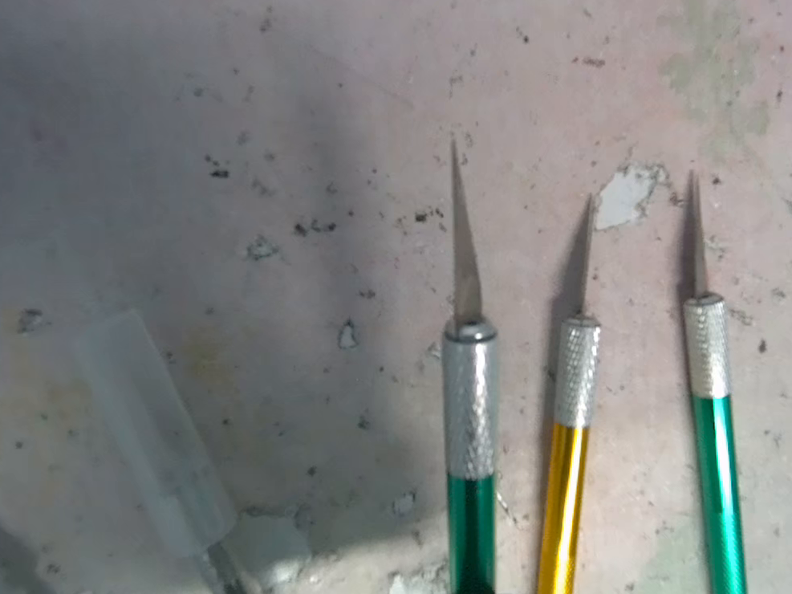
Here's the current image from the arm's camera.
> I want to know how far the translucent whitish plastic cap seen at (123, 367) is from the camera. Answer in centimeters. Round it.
9 cm
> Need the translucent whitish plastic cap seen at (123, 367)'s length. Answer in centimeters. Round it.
4 cm
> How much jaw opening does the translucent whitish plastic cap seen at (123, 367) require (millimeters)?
13 mm
